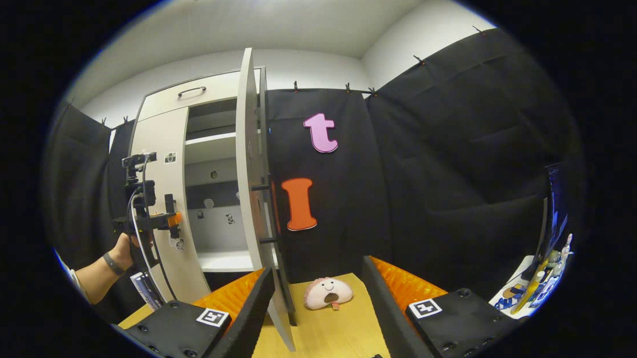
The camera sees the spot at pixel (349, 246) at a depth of 927 millimeters.
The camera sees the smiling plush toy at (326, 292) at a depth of 606 millimeters.
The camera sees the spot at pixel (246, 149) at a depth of 258 millimeters.
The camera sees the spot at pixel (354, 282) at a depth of 814 millimeters.
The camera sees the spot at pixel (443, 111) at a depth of 615 millimeters.
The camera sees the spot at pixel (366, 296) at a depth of 656 millimeters.
